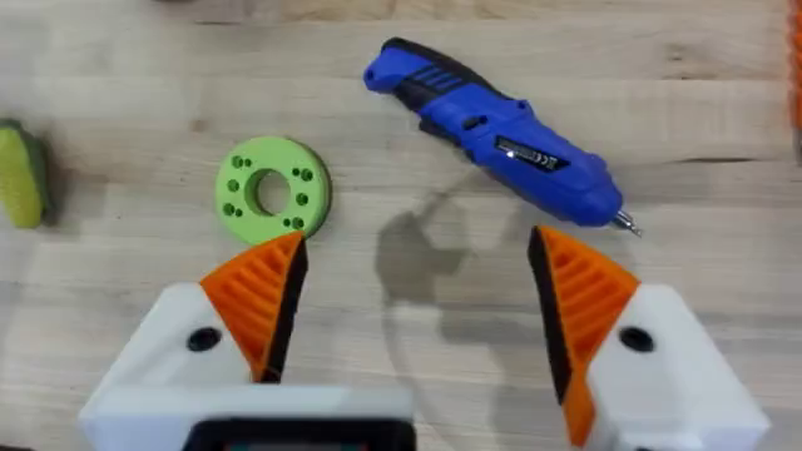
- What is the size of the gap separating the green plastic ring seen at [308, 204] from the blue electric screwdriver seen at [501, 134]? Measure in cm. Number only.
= 6.6
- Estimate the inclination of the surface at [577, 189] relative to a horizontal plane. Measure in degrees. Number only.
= 9
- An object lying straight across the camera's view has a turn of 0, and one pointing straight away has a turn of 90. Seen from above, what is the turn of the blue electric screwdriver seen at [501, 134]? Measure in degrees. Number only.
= 35
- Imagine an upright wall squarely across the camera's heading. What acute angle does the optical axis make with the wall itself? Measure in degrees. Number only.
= 8
